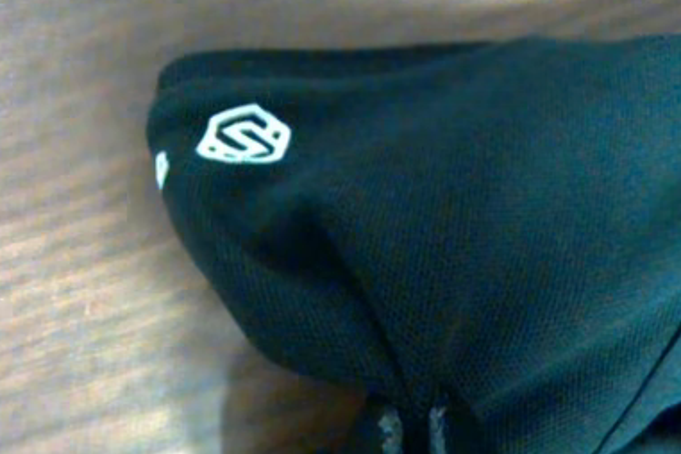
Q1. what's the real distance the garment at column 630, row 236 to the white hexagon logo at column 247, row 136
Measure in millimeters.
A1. 93

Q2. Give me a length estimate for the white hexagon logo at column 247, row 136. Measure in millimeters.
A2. 20

